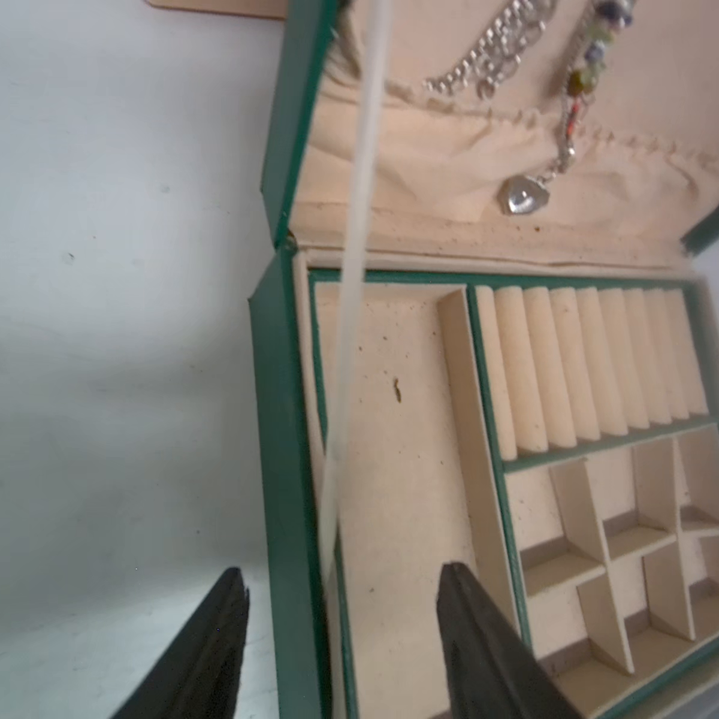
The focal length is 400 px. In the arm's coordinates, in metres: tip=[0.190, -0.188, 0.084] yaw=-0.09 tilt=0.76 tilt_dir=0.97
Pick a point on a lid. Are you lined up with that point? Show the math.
Lid: at (709, 98)
Where the gripper would land if lowered vertically: (330, 568)
Gap right in the picture ≈ 0.128 m
Gap up in the picture ≈ 0.142 m
Picture right, in the arm's axes = (cos(yaw), sin(yaw)) = (cos(-0.09), sin(-0.09)) = (0.996, -0.090)
Picture up, in the arm's axes = (-sin(yaw), cos(yaw)) = (0.090, 0.996)
Move = gap right * picture right + gap up * picture up = 0.128 * (0.996, -0.090) + 0.142 * (0.090, 0.996) = (0.140, 0.130) m
New position = tip + move = (0.190, -0.188) + (0.140, 0.130) = (0.330, -0.058) m
Length of the move = sqrt(0.140^2 + 0.130^2) = 0.191 m
Lined up (within 0.02 m)? 0.191 >= 0.02, so no
